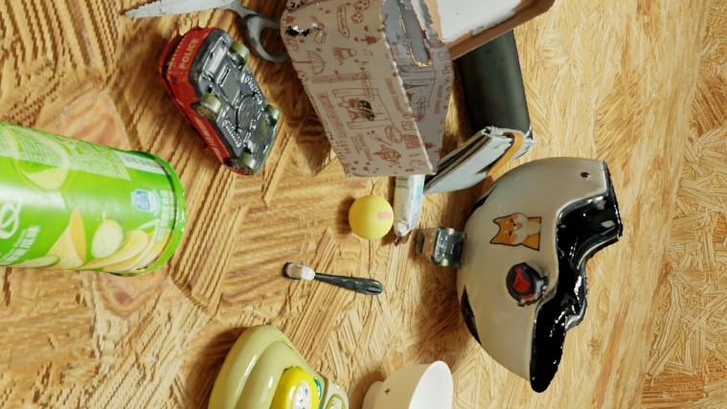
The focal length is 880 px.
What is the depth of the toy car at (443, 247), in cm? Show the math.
Endpoints: (415, 247), (463, 247)
Physical size ≈ 5.2 cm
Size in the image = 463 - 415 = 48 px
Distance from the camera = focal length × physical size / size in the image = 880 × 5.2 / 48 = 95.3 cm
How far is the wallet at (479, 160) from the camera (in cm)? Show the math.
Endpoints: (425, 193), (522, 131)
Physical size ≈ 12.1 cm
Size in the image = √((522 - 425)² + (193 - 131)²) = 115 px
Distance from the camera = focal length × physical size / size in the image = 880 × 12.1 / 115 = 92.6 cm
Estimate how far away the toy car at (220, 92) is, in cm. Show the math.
Endpoints: (186, 32), (257, 173)
Physical size ≈ 10.2 cm
Size in the image = √((257 - 186)² + (173 - 32)²) = 158 px
Distance from the camera = focal length × physical size / size in the image = 880 × 10.2 / 158 = 56.8 cm
